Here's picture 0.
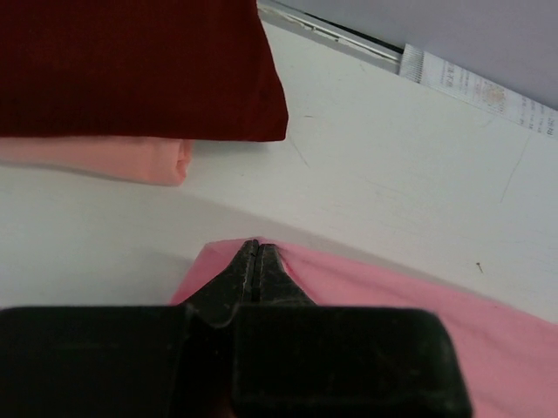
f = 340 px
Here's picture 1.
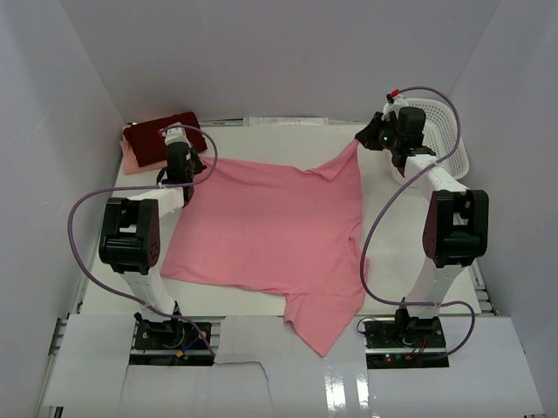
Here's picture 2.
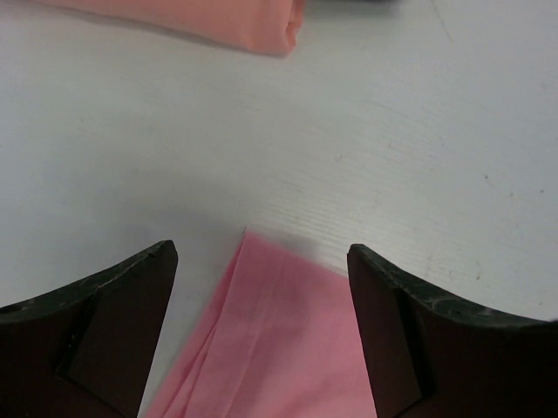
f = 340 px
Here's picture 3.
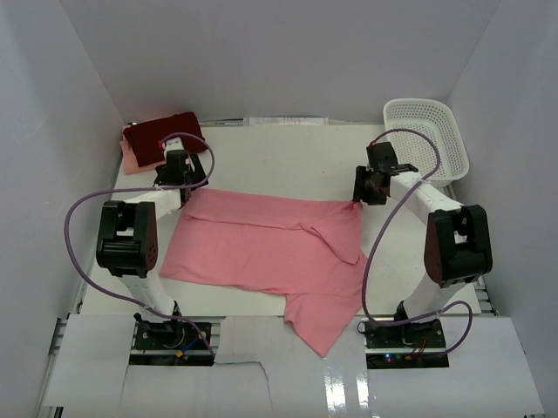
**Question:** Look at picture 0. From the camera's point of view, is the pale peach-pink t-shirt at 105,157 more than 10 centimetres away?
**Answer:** yes

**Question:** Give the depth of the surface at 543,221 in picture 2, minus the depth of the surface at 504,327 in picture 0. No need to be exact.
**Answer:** -7 centimetres

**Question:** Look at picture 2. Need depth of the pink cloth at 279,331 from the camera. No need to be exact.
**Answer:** 19 centimetres

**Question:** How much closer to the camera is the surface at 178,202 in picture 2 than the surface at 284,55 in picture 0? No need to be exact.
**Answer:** 11 centimetres

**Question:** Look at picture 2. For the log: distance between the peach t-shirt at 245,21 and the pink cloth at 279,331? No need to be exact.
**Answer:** 17 centimetres

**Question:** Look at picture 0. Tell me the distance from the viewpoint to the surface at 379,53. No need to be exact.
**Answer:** 37 centimetres

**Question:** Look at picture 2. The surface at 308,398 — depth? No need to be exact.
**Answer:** 19 centimetres

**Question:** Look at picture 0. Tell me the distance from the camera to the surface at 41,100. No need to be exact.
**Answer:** 18 centimetres

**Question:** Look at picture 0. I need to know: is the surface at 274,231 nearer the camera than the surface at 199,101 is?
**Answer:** no

